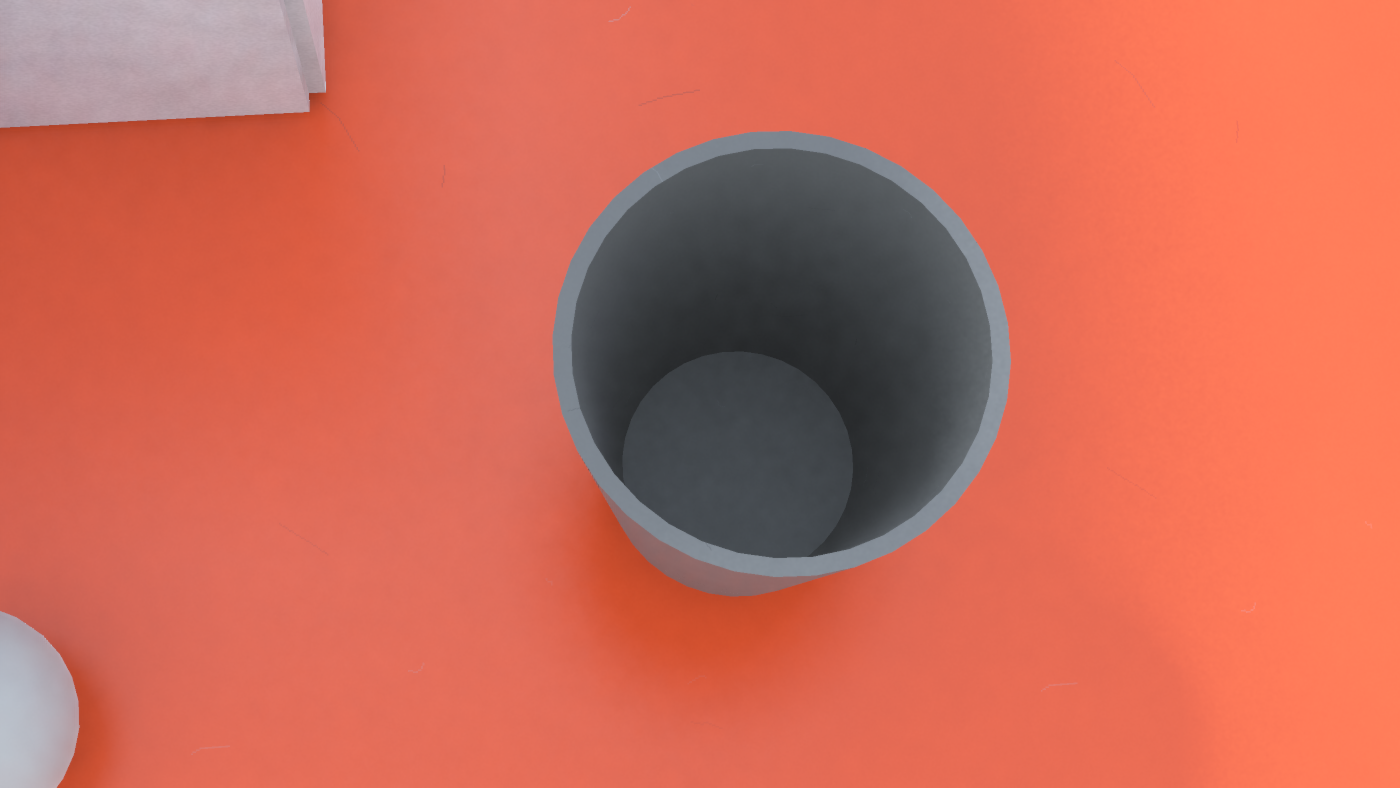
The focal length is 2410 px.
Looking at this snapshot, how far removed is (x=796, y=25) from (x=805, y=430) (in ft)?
0.287

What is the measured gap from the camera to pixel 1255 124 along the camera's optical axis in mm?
504

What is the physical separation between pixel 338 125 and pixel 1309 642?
0.726 ft

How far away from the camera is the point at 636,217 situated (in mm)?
397

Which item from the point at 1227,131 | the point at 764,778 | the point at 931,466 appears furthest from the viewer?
the point at 1227,131

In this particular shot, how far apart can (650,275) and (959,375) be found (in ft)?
0.191

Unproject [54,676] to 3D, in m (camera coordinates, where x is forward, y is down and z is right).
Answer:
(0.433, 0.051, -0.116)

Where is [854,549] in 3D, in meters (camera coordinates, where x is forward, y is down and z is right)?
(0.380, 0.025, 0.024)

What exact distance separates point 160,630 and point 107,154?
3.84 inches

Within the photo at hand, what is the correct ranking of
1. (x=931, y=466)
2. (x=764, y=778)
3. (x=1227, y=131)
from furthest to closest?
1. (x=1227, y=131)
2. (x=764, y=778)
3. (x=931, y=466)

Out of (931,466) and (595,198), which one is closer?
(931,466)

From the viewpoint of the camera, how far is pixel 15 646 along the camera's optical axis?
43.0 cm

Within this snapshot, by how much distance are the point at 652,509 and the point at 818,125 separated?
8.9 cm

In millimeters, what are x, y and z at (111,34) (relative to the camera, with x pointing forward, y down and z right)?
(442, -66, -108)

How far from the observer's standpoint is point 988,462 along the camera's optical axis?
0.484 meters

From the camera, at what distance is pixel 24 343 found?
477 millimetres

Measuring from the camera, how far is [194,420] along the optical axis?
1.559 feet

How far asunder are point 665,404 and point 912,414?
0.062m

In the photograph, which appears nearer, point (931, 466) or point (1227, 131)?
point (931, 466)

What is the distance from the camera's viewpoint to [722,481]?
18.70 inches

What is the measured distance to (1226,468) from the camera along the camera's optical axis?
1.596 feet

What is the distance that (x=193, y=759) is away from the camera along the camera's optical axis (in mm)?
460
